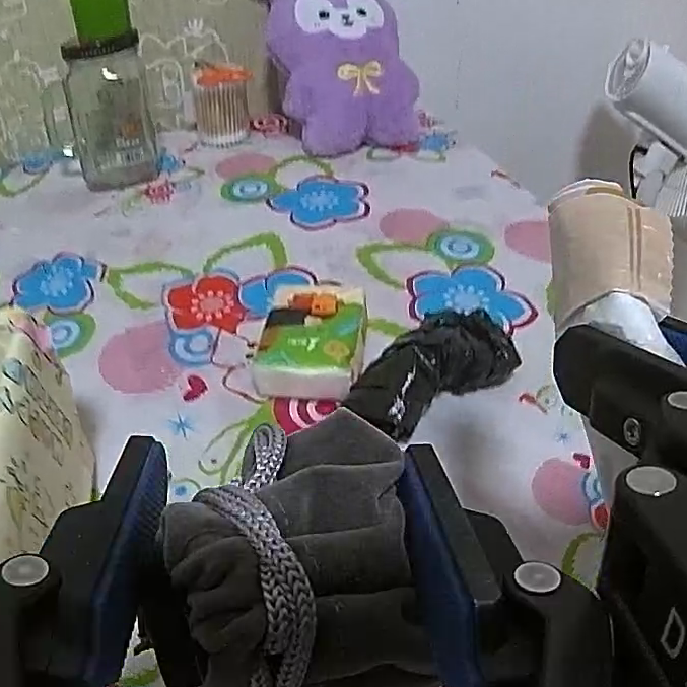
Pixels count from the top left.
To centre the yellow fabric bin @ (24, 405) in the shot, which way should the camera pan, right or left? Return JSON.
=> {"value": "left"}
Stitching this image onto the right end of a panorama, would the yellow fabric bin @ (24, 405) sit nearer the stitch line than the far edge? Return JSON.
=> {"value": "yes"}
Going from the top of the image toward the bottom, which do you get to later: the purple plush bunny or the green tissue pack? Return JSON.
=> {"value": "the green tissue pack"}
